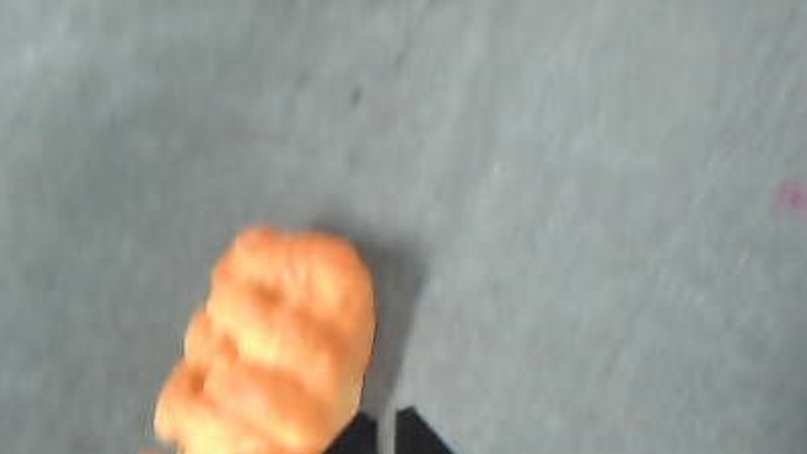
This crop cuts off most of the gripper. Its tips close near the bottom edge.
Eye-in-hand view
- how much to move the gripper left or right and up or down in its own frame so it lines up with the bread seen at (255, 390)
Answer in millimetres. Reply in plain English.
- To line the gripper up with the bread seen at (255, 390) in its own frame, it should move 39 mm to the left and 76 mm down.
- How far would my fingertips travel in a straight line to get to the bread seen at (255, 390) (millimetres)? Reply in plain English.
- Right now, the bread seen at (255, 390) is 162 mm from the gripper tips.
